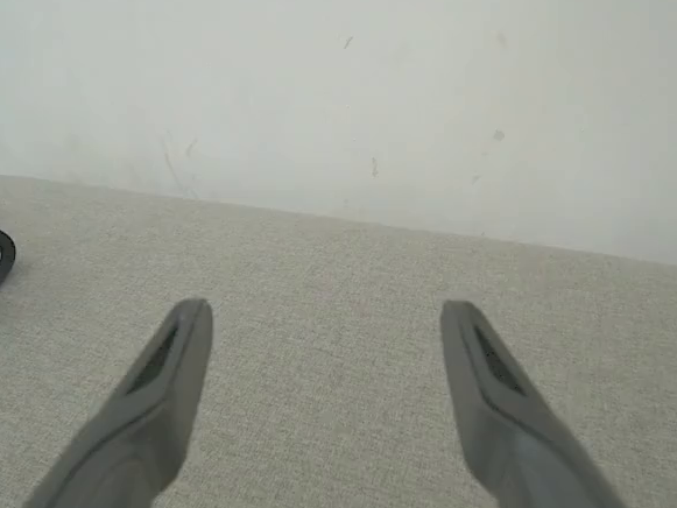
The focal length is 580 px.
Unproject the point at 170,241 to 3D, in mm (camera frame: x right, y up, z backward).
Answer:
(-129, 9, -440)

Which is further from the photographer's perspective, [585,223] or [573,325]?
[585,223]

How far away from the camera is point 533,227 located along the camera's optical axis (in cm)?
56.7

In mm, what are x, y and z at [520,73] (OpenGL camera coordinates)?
(158, 157, -497)

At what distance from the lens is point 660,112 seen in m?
0.478

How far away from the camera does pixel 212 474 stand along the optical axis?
25.5 cm

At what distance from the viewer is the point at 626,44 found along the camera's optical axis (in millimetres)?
460

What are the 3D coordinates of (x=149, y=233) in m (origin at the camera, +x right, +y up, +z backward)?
(-0.150, 0.016, -0.452)

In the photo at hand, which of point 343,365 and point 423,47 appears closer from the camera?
point 343,365

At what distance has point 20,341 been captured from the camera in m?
0.333

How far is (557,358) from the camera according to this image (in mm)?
316

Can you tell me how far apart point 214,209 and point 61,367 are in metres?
0.209

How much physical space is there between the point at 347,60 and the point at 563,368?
35.4 centimetres

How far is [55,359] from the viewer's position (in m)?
0.320

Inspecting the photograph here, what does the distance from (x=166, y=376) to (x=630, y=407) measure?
0.875 ft

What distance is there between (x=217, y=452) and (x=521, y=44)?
1.333 ft

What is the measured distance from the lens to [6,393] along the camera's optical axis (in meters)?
0.299

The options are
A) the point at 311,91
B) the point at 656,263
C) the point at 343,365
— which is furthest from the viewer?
the point at 311,91

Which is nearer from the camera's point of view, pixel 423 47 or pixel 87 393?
pixel 87 393

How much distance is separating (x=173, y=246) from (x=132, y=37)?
295 millimetres

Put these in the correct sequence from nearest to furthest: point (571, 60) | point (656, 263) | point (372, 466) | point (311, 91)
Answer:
point (372, 466) < point (656, 263) < point (571, 60) < point (311, 91)

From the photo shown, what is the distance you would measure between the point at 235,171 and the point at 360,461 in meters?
0.451

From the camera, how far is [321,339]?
0.330m
